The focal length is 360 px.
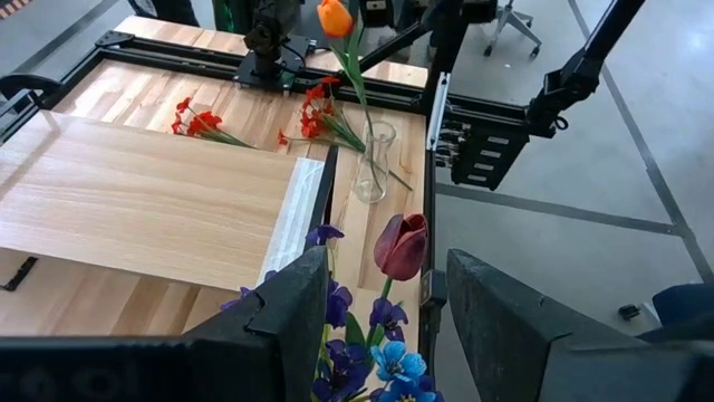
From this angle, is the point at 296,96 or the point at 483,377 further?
the point at 296,96

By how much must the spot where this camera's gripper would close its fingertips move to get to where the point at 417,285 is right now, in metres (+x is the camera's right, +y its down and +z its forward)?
(0.079, 0.105, 0.439)

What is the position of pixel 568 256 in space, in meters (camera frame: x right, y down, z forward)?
(0.977, 0.246, 1.677)

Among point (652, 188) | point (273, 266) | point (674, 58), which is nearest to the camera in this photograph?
point (273, 266)

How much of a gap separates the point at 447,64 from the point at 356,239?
1.240 ft

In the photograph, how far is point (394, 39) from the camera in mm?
676

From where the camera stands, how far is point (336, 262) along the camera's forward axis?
1.856ft

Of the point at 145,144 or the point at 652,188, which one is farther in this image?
the point at 652,188

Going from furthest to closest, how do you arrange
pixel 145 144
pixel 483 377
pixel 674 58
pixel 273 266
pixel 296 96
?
pixel 674 58
pixel 296 96
pixel 145 144
pixel 273 266
pixel 483 377

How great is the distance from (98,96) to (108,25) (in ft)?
6.867

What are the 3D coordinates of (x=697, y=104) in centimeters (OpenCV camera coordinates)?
(240.0, -70.3, 253.5)

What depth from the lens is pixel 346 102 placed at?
0.792 meters

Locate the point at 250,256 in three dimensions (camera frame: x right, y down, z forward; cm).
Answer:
(-11.8, 5.7, 39.0)

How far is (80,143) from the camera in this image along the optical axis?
455 millimetres

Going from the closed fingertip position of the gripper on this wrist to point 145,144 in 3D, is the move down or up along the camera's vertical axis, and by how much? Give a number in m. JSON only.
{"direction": "up", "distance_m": 0.096}

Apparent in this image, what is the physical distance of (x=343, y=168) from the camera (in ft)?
2.232

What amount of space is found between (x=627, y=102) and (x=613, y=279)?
1518 millimetres

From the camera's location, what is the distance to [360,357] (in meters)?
0.241

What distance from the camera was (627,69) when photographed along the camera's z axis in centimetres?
271.1

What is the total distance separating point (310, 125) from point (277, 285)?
66.6 centimetres

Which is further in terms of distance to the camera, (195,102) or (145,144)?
(195,102)

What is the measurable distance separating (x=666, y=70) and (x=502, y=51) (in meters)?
1.336

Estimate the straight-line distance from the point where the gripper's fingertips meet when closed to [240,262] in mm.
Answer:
310

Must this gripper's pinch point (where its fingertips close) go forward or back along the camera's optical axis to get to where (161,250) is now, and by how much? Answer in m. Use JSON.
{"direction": "forward", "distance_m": 0.272}

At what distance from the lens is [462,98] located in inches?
31.87

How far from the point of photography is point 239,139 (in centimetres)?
69.2

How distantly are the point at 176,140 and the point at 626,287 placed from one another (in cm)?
189.0
